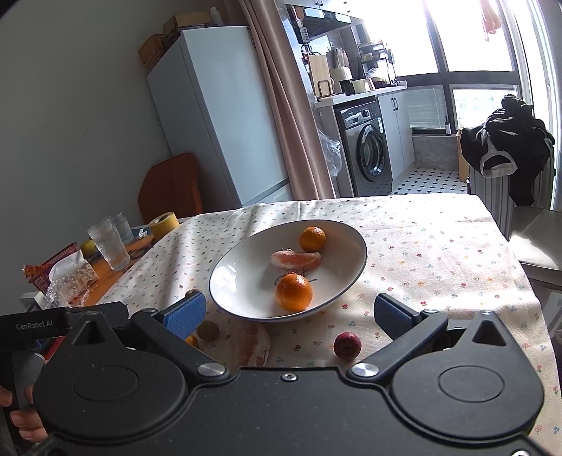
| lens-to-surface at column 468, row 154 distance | 887 mm |
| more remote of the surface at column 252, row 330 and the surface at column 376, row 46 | the surface at column 376, row 46 |
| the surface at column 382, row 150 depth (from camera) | 1935 mm |
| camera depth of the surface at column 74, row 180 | 979 mm |
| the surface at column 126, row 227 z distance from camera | 707 mm |
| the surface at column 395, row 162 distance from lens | 2148 mm |
